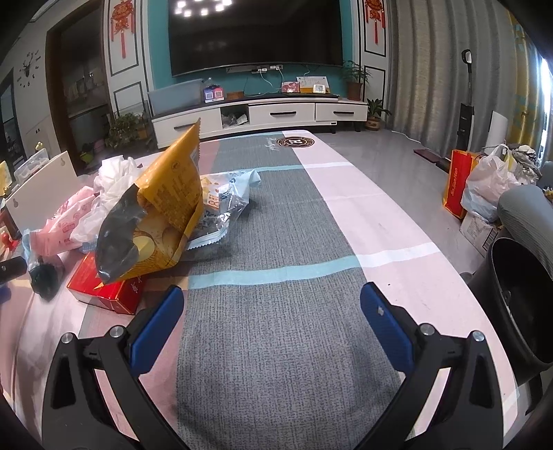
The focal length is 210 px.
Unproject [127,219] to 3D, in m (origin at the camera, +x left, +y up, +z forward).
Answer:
(0.096, 0.003, 0.115)

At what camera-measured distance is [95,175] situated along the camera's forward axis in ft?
1.357

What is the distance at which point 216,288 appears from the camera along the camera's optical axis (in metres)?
0.168

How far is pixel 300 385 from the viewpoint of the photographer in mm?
106

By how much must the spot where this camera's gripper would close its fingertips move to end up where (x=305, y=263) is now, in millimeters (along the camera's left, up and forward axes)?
(-26, 2, 57)

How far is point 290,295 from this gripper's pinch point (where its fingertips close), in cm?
3.9

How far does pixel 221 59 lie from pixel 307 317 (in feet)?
6.852

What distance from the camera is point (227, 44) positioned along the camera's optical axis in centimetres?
136.4

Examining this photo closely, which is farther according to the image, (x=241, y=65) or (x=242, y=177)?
(x=241, y=65)

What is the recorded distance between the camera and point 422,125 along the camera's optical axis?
1.717m

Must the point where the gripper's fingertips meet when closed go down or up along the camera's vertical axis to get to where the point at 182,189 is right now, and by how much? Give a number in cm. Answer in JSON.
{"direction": "up", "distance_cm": 6.4}

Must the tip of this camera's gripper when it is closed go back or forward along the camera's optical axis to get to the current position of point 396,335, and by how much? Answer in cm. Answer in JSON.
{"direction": "back", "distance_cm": 6.3}

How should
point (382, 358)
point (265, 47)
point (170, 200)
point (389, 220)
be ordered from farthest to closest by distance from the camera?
1. point (265, 47)
2. point (389, 220)
3. point (170, 200)
4. point (382, 358)

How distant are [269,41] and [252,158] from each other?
1.879 meters

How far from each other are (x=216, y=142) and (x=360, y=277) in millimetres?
445

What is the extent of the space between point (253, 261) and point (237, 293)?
0.120ft

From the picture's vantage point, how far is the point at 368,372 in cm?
10.6

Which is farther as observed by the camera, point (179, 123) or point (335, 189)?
point (179, 123)

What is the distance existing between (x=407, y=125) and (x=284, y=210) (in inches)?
100.82

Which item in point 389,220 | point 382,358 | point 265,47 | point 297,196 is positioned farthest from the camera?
point 265,47

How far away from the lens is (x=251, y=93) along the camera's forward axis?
1752 millimetres

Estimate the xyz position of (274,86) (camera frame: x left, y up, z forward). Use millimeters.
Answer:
(-5, 1337, 1742)

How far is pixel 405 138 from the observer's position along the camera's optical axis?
1.929 m

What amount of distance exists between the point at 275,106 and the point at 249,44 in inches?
27.35

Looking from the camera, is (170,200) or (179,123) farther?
(179,123)

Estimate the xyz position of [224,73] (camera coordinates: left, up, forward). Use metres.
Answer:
(0.461, 1.396, 1.567)

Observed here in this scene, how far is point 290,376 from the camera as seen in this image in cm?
11.2
